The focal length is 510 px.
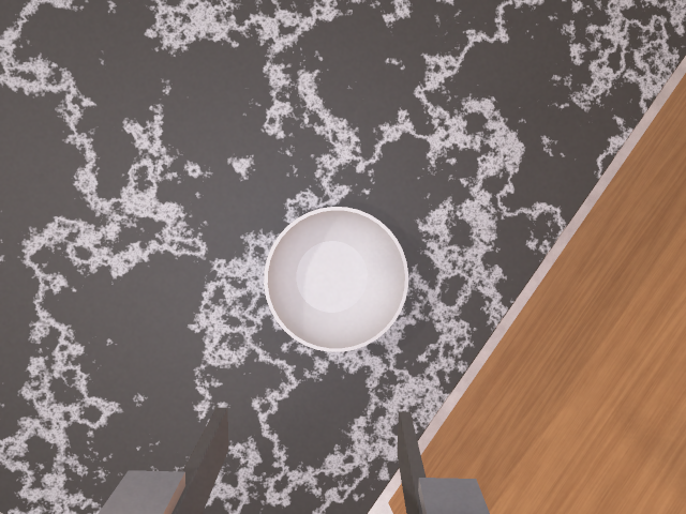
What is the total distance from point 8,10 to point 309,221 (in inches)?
11.89

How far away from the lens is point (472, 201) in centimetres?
48.2

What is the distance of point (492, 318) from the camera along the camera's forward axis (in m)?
0.488

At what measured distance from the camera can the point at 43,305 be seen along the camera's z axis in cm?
43.3

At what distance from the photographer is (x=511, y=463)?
0.916 metres

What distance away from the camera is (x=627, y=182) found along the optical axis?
1.185 meters

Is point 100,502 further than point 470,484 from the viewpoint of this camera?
Yes

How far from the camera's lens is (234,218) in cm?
45.3

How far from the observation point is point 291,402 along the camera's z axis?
46.3cm

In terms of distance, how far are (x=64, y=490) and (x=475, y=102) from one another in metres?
0.500

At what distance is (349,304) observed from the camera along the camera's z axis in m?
0.464

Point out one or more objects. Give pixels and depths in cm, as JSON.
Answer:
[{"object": "bowl", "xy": [336, 278], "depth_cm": 46.2}]

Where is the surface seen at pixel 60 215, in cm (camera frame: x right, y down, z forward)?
(-23.8, -3.5, 43.3)

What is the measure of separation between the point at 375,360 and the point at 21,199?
0.333 meters

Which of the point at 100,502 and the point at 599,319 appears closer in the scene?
the point at 100,502

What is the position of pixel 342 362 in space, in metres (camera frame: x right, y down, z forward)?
(0.000, 0.096, 0.469)

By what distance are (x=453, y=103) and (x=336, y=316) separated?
22.5 centimetres
